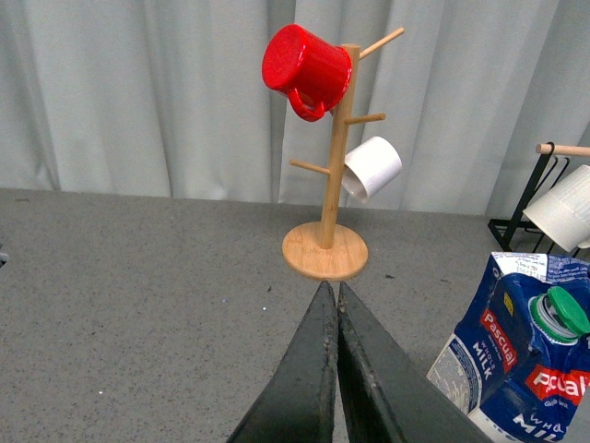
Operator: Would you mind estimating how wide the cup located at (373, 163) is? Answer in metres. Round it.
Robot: about 0.06 m
